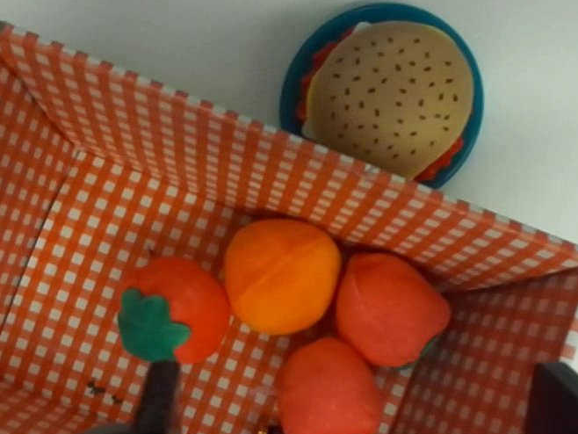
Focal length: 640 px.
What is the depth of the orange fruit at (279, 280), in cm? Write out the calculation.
Actual span ≈ 5.7 cm
Opposite edges: (271, 335), (289, 219)
Span in pixels = √((289 − 271)² + (335 − 219)²) = 117 px
Depth = focal length × actual span / span in pixels = 640 × 5.7 / 117 = 31.2 cm
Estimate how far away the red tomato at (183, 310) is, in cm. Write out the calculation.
Actual span ≈ 5.1 cm
Opposite edges: (119, 309), (229, 311)
Span in pixels = √((229 − 119)² + (311 − 309)²) = 110 px
Depth = focal length × actual span / span in pixels = 640 × 5.1 / 110 = 29.7 cm
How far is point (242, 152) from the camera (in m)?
0.270
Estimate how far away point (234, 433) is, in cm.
34.6
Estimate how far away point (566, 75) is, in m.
0.327
